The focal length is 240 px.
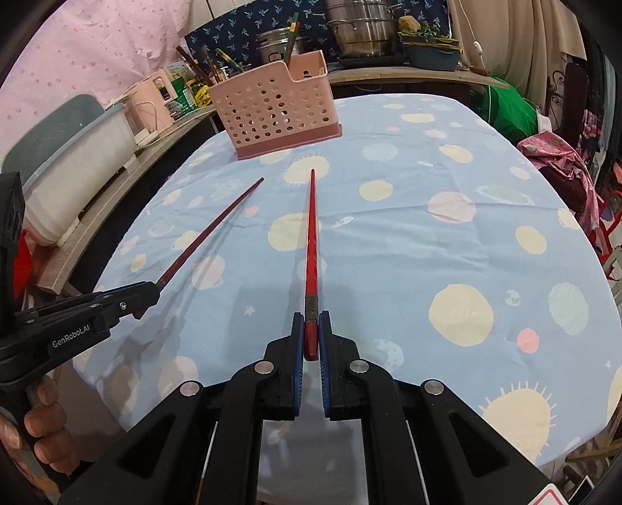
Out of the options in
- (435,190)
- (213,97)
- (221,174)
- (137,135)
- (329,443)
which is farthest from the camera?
(137,135)

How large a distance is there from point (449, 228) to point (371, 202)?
0.079 m

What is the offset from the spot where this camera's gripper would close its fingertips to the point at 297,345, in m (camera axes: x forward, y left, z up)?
(-0.036, 0.007, 0.002)

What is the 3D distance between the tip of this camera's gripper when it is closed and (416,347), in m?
0.065

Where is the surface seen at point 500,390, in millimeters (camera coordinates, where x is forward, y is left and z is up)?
(96, -114, -79)

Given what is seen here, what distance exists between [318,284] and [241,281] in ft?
0.229

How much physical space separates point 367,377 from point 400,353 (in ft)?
0.240

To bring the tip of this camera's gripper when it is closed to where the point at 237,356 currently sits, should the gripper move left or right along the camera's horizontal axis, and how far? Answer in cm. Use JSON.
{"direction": "left", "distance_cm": 5.6}

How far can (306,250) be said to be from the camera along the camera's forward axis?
207 millimetres

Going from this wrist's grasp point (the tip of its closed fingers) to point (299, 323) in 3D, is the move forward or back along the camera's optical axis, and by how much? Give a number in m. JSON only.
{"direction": "back", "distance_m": 0.021}

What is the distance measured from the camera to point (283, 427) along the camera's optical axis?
121 millimetres

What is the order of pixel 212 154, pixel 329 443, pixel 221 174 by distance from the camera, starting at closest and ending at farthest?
pixel 329 443 < pixel 221 174 < pixel 212 154

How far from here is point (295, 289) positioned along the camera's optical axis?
18.4cm

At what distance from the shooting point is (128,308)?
0.129 metres

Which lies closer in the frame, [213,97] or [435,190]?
[435,190]

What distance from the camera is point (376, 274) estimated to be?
0.173 metres

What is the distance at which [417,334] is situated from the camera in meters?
0.137

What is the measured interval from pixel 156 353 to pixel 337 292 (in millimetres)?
173

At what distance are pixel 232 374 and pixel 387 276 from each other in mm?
132

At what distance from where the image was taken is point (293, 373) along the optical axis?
0.078 metres

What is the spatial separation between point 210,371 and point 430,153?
0.328 m

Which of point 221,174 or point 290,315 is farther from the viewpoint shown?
point 221,174

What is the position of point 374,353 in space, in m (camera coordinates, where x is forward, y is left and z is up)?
(0.138, -0.038, -0.057)

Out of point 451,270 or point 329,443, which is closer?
point 329,443

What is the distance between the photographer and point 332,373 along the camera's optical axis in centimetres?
7.7

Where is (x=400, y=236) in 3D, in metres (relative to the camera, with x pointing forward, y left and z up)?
(0.189, -0.072, 0.020)

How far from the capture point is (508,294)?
0.428ft
